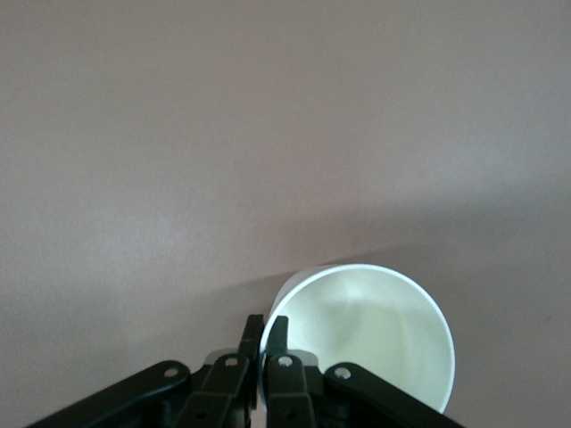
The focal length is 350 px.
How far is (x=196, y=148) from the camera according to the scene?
0.24 m

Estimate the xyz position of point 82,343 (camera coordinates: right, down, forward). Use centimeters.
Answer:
(-13.7, 8.4, 22.8)

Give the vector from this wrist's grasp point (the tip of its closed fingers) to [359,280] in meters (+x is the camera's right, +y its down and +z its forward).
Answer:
(0.054, -0.024, 0.048)

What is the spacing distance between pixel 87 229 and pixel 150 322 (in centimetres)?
7.5

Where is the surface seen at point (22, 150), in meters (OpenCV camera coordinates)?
(-0.181, -0.046, 0.234)

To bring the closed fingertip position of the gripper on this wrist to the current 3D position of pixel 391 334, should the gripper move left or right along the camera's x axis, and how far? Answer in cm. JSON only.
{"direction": "right", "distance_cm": 6.7}

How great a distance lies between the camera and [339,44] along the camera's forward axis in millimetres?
242

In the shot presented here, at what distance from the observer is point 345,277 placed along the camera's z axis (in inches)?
8.52

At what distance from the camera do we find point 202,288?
23.2 cm

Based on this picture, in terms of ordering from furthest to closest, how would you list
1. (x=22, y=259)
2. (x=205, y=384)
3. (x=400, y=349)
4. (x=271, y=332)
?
(x=22, y=259), (x=400, y=349), (x=271, y=332), (x=205, y=384)

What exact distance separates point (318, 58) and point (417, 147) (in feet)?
0.30

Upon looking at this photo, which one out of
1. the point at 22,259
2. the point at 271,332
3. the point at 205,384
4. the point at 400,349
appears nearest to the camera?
the point at 205,384

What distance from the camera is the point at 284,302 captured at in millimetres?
148

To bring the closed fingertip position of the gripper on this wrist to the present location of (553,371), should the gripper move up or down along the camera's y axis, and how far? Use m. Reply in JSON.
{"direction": "down", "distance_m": 0.042}

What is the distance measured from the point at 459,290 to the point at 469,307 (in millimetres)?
13

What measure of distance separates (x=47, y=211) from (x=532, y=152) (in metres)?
0.34

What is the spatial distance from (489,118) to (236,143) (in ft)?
0.58

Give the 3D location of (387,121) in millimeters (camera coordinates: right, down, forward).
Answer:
(69, -67, 240)

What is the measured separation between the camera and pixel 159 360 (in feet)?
0.75

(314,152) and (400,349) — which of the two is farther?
(314,152)

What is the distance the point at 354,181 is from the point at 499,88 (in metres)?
0.12

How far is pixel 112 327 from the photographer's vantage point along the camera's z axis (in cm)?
22.9

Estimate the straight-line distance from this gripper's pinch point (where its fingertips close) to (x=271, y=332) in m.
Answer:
0.02

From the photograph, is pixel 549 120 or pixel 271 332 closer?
pixel 271 332

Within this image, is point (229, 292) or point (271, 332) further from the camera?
point (229, 292)

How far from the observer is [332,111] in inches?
9.44

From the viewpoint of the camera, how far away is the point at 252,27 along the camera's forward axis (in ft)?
0.79
